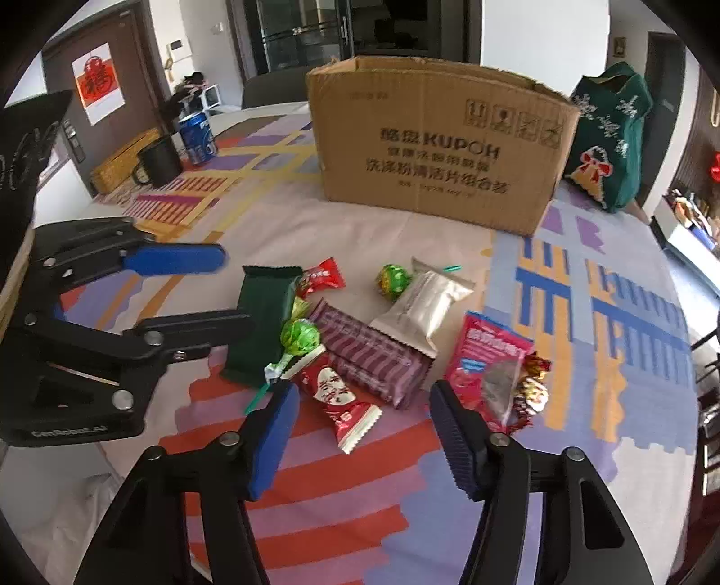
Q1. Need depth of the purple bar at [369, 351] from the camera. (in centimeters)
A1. ~18.1 cm

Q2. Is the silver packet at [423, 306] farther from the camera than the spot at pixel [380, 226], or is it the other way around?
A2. The spot at pixel [380, 226]

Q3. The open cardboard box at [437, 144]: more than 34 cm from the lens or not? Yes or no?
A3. No

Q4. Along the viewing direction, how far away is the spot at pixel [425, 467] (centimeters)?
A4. ~14.4 cm

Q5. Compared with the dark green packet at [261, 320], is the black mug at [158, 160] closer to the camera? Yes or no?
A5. No

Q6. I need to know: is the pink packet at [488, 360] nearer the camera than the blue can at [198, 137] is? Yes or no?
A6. Yes

